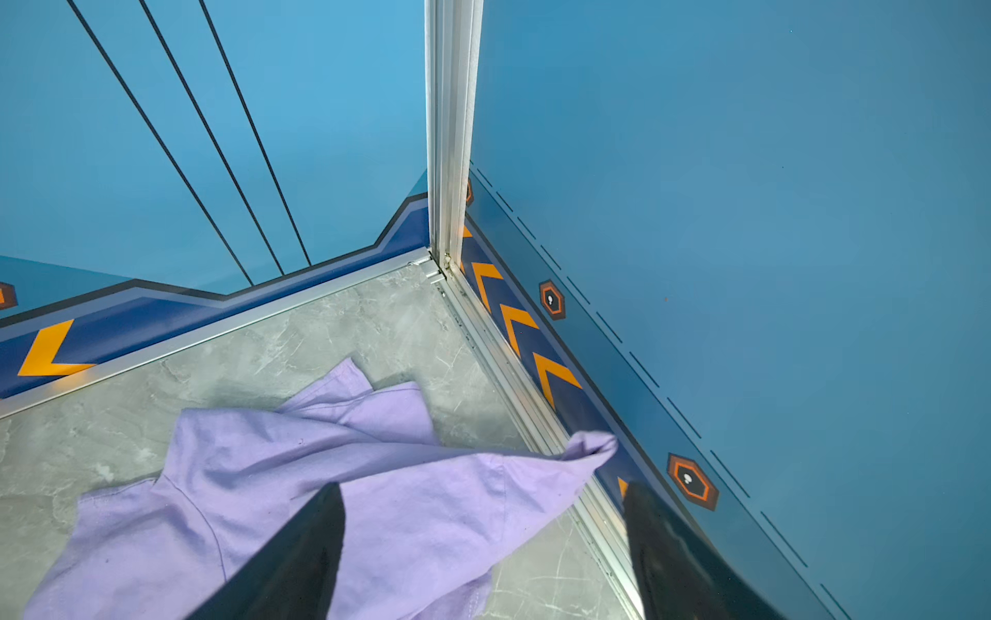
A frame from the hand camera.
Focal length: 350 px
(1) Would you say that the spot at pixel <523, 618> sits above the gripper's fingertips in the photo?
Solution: No.
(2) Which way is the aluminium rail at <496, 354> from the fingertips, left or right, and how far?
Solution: Roughly 2.1 centimeters to the right.
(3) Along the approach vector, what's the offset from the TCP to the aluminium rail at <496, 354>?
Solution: 33.5 centimeters from the fingertips.
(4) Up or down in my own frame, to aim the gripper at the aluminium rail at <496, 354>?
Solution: The gripper should go down.
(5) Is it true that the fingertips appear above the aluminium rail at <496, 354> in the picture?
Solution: No.
